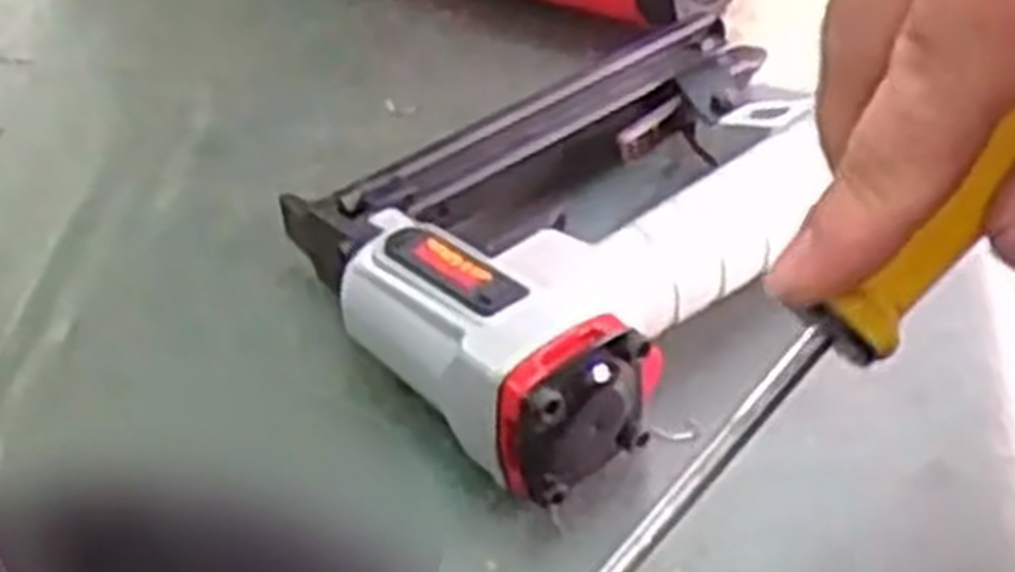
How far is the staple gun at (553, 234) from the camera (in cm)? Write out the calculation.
Edge pixels: (348, 337), (816, 132)
Real size ≈ 15.6 cm
Apparent size = √((816 − 348)² + (337 − 132)²) = 511 px
Focal length ≈ 1320 px
Depth = focal length × real size / apparent size = 1320 × 15.6 / 511 = 40.3 cm
